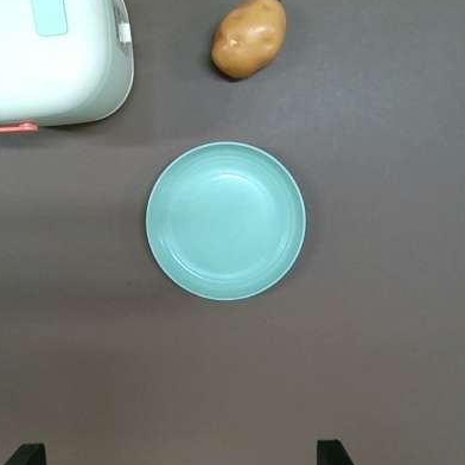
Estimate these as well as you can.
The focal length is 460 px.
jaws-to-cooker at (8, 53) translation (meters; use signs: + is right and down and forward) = [-0.161, -0.209, 0.245]
